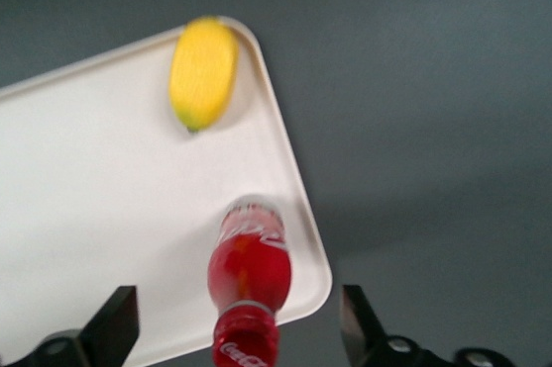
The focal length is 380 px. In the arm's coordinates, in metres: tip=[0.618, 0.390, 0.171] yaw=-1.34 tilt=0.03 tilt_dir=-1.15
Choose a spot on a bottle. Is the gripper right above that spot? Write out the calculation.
Bottle: pixel (250, 294)
Spot straight below the gripper: (241, 219)
Gap right in the picture ≈ 0.005 m
Gap up in the picture ≈ -0.022 m
Picture right, in the arm's axes = (cos(yaw), sin(yaw)) = (cos(-1.34), sin(-1.34)) = (0.229, -0.973)
Picture up, in the arm's axes = (-sin(yaw), cos(yaw)) = (0.973, 0.229)
Move = gap right · picture right + gap up · picture up = 0.005 · (0.229, -0.973) + (-0.022) · (0.973, 0.229) = (-0.020, -0.010) m
Target = tip + move = (0.618, 0.390) + (-0.020, -0.010) = (0.598, 0.380) m
Length of the move = √((-0.020)² + (-0.010)²) = 0.022 m
Lined up (within 0.02 m)? 0.022 ≥ 0.02, so no
